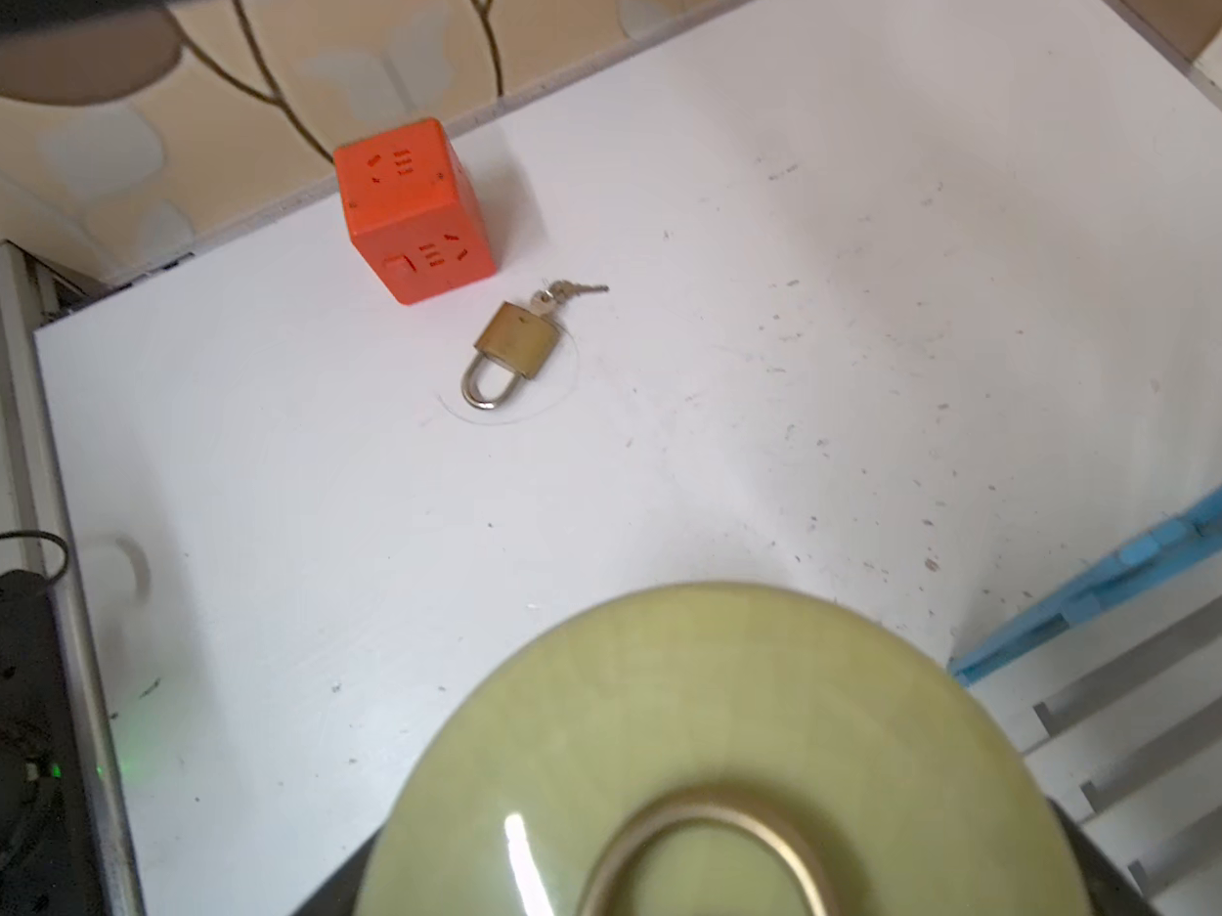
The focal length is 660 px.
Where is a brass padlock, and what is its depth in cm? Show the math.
Pixel: (520, 334)
Edge pixels: (468, 402), (565, 282)
Apparent span = √((565 − 468)² + (402 − 282)²) = 154 px
True span ≈ 8.5 cm
Distance from the camera = focal length × true span / apparent span = 660 × 8.5 / 154 = 36.4 cm
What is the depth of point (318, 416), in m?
0.362
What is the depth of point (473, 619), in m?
0.323
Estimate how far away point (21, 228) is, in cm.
39.8
